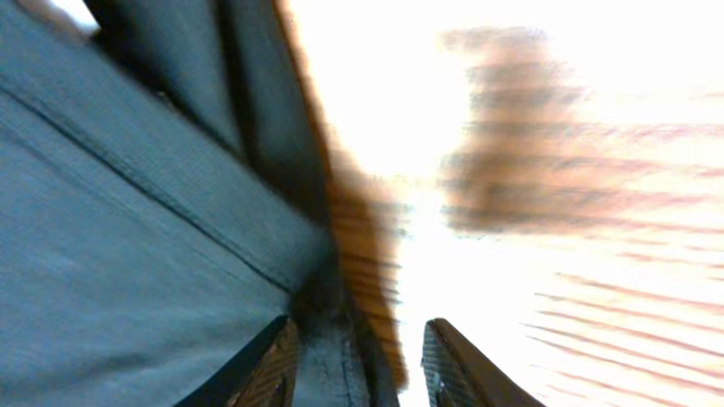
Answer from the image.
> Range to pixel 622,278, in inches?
The range from the camera to pixel 622,278 is 4.1 in.
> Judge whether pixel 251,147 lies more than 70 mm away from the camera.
yes
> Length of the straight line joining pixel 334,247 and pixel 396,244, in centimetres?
The distance separating pixel 334,247 and pixel 396,244 is roughly 2.2 cm.
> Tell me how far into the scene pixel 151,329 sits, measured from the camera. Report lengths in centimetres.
From the viewpoint of this photo, pixel 151,329 is 17.0 cm away.
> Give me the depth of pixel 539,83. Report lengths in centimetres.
The estimated depth of pixel 539,83 from the camera is 9.5 cm.
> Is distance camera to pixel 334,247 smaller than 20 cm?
yes
